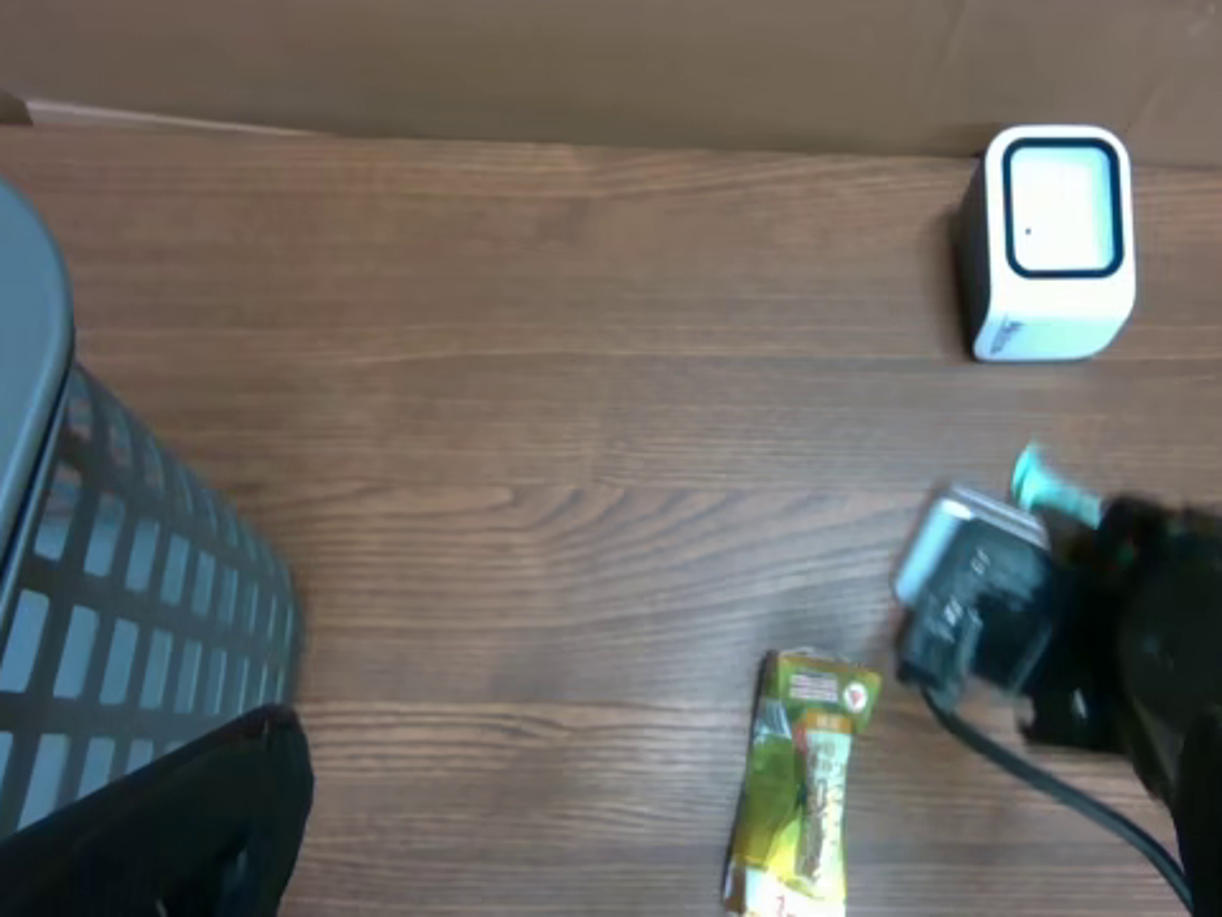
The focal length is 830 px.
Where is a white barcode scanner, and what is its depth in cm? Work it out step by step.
Pixel: (1045, 215)
Endpoints: (1045, 126), (1045, 360)
Apparent span = 360 - 126 = 234 px
Actual span: about 14.0 cm
Depth = focal length * actual span / apparent span = 830 * 14.0 / 234 = 49.7 cm
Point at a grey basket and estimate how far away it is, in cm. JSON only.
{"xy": [105, 615], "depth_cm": 25.9}
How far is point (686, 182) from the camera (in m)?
0.570
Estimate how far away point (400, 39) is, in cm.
51.8
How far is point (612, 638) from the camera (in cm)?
46.0
